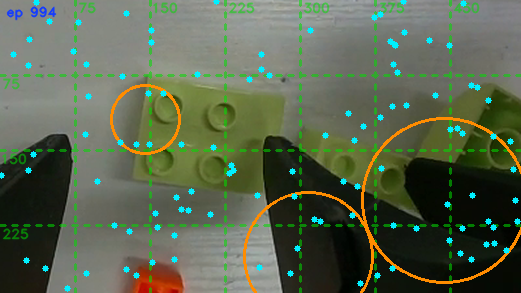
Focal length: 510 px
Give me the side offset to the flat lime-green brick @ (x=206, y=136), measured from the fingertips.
1.0 centimetres right

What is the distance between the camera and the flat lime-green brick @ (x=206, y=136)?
15.3 centimetres

